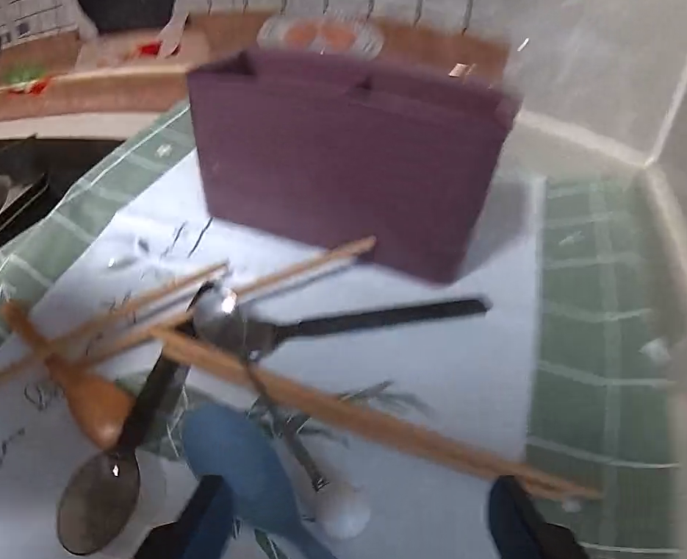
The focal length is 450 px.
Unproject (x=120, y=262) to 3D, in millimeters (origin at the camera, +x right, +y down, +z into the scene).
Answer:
(-146, -16, 274)

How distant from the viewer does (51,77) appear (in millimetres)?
481

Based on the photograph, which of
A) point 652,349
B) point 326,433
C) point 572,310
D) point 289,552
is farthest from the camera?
point 572,310

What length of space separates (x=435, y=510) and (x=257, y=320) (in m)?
0.132

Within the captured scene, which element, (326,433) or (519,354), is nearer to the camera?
(326,433)

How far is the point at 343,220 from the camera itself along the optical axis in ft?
0.858

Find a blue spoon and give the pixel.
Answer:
(286, 504)

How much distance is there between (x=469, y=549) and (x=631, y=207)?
11.64 inches

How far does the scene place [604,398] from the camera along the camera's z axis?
20.7 centimetres

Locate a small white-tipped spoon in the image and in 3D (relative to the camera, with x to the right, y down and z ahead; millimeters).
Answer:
[344, 515], at (0, 93, 162)

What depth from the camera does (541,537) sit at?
2.84 inches

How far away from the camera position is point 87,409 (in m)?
0.186

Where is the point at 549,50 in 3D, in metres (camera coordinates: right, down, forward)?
(0.163, -0.197, 0.312)

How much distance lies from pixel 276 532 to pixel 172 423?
2.91 inches

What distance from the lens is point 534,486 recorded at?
0.174m

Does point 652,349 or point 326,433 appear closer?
point 326,433

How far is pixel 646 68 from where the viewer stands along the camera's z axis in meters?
0.283

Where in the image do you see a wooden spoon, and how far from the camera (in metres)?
(84,388), 0.194 metres

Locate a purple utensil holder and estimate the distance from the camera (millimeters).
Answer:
(348, 171), 240 millimeters

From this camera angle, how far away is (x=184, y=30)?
1.326 feet

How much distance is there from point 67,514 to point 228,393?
0.096 metres
